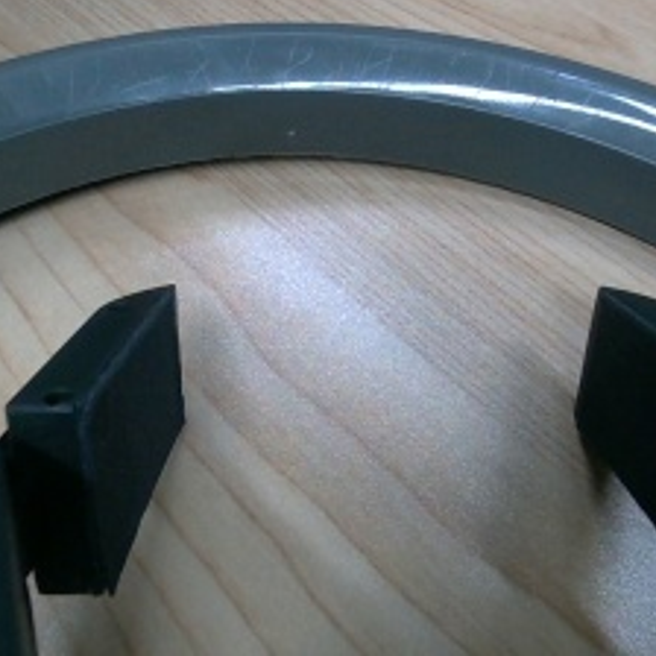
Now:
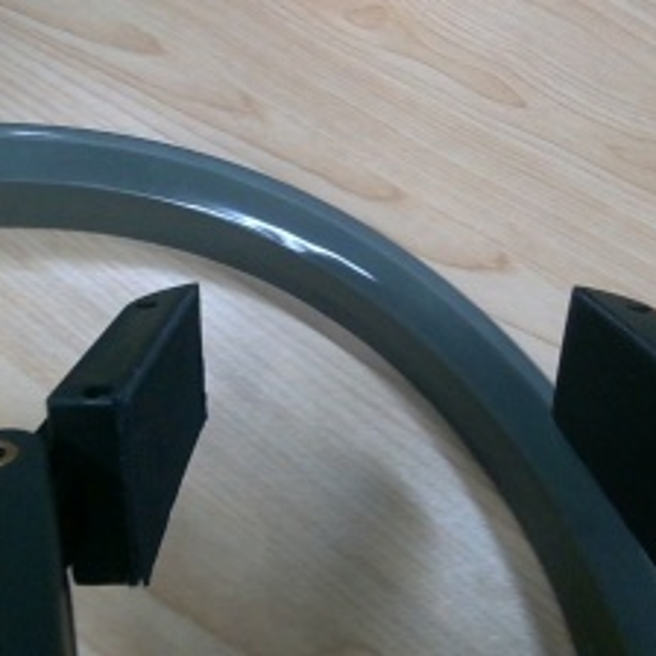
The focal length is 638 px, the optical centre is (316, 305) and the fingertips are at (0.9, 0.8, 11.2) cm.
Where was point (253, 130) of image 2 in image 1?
[616, 64]
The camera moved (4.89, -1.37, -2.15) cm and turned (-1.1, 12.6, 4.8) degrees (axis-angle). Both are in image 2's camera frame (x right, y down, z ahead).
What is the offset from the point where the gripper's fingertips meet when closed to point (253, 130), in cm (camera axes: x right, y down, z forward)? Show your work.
In image 1: (616, 64)
Lens distortion: small
With the camera's turn undone = (616, 64) rotated by (1.1, -12.6, -4.8) degrees = (440, 50)
Disparity in x = 440 - 253 = 187 px
Pixels from centre = 440 - 316 = 124 px
Depth = (focal length * move right - pixels from centre * move ahead) / disparity = (638 * 4.89 - 124 * (-2.15)) / 187 = (3119.82 - (-266.6)) / 187 = 3386.42 / 187 = 18.1 cm
Right of the camera = (x - centre x) * depth / focal length = (253 - 316) * 18.1 / 638 = -1.8 cm
Down from the camera = (y - centre y) * depth / focal length = (130 - 305) * 18.1 / 638 = -5.0 cm
From the fingertips = (right, down, depth) - fingertips = (-1.8, -5.0, 18.1) - (0.9, 0.8, 11.2) = (-2.7, -5.8, 6.9) cm
Between the fingers? no
